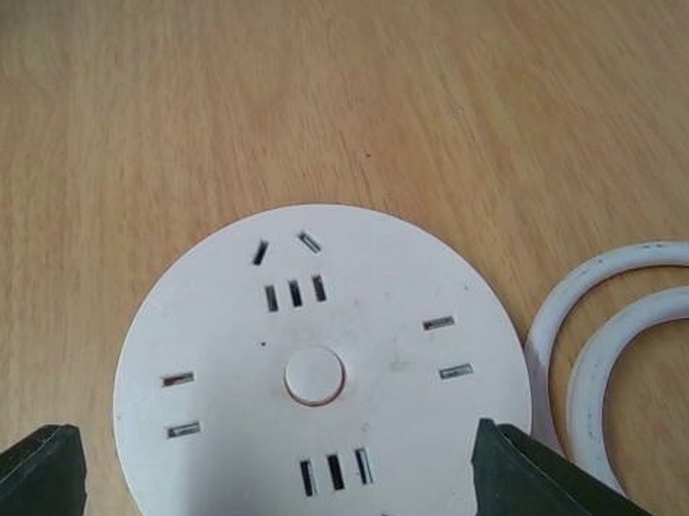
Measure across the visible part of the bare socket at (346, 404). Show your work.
Physical span ≈ 9.8 cm
Opposite edges: (115, 404), (531, 404)
Apparent span = 531 - 115 = 416 px
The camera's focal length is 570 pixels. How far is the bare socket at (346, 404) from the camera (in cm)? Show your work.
Depth = focal length * physical span / apparent span = 570 * 9.8 / 416 = 13.4 cm
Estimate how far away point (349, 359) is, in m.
0.14
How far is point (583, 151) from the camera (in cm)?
19.6
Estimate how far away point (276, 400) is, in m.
0.14
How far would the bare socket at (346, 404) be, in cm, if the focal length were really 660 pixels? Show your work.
Depth = focal length * physical span / apparent span = 660 * 9.8 / 416 = 15.5 cm
